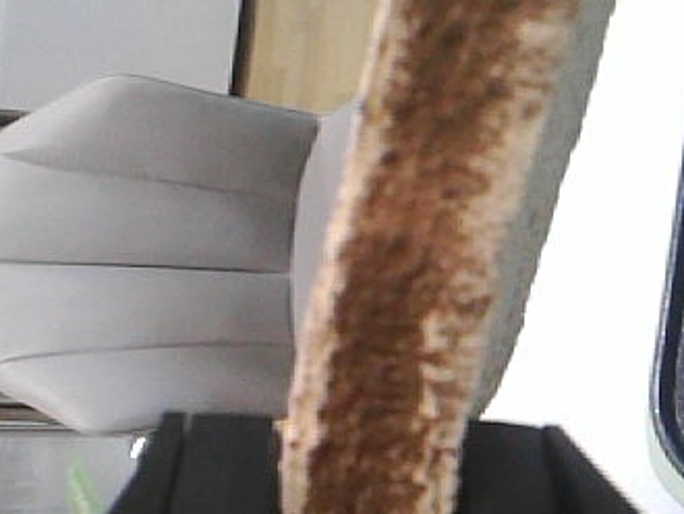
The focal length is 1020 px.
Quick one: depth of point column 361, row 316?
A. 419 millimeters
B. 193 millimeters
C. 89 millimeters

C

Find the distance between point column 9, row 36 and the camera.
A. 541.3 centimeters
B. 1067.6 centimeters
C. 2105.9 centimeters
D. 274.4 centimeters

D

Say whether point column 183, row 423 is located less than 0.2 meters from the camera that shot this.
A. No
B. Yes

B

